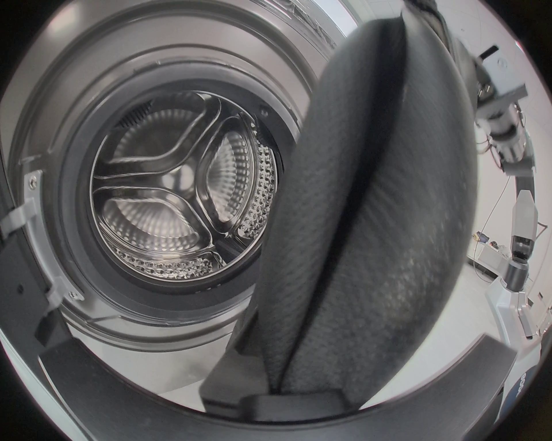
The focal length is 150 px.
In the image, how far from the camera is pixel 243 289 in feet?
0.799

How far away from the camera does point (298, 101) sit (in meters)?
0.167

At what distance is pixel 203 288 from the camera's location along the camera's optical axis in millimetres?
236

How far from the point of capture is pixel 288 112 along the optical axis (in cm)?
16.1

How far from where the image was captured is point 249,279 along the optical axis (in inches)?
10.25

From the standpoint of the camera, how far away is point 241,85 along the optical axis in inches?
4.41

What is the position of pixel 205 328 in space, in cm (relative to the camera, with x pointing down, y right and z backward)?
(18.0, -11.6, -19.9)

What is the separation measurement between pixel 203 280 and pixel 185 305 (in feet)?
0.229

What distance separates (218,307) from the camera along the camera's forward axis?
0.208 m

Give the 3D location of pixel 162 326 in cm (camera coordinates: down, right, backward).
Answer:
(14.3, -15.3, -14.3)

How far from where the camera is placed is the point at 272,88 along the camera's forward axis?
13.5cm

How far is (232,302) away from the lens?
0.224 meters

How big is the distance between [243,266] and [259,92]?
28.3 cm

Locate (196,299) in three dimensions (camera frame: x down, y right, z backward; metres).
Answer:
(0.128, -0.127, -0.204)
